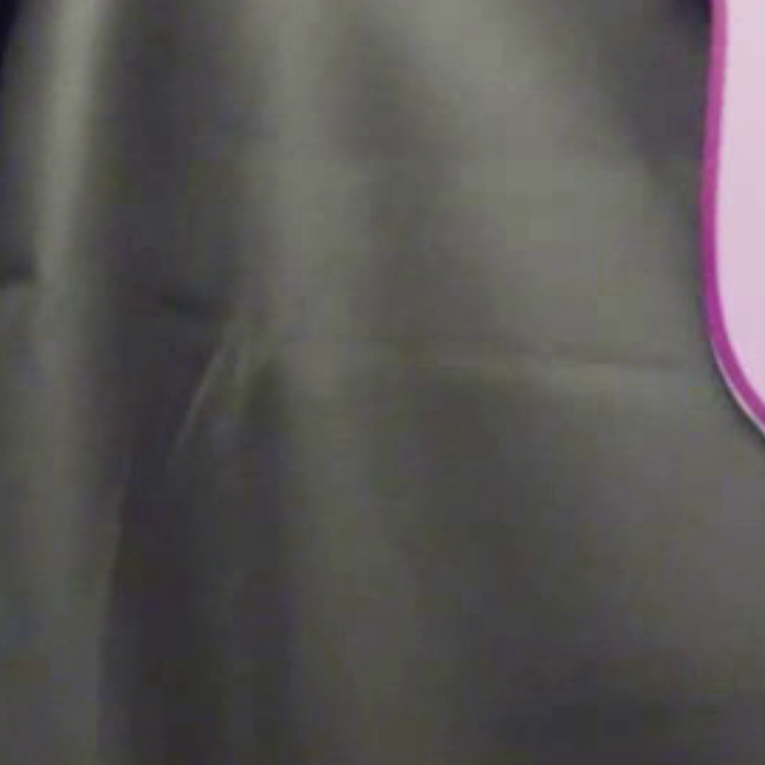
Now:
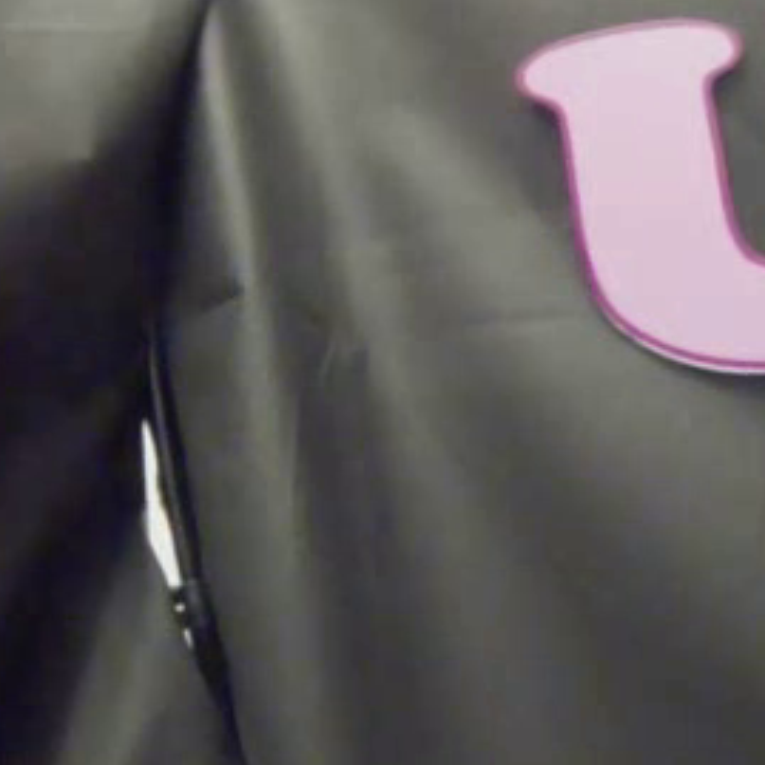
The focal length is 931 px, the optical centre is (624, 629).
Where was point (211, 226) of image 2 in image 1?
[30, 141]
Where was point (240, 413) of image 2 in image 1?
[17, 492]
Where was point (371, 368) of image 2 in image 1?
[290, 409]
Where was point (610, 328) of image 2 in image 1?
[725, 403]
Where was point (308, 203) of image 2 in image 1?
[228, 95]
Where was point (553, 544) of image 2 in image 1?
[549, 746]
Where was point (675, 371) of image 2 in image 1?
out of view
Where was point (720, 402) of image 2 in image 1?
out of view
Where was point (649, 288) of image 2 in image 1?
out of view
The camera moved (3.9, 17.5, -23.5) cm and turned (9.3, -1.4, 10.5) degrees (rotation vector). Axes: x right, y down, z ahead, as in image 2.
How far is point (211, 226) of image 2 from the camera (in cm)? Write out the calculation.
Same point in image 1: (30, 141)
Lens distortion: too large to triangulate
Depth by eye ≈ 47.4 cm
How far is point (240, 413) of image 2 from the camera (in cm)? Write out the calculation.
Same point in image 1: (17, 492)
Lens distortion: too large to triangulate
Depth by eye ≈ 49.1 cm
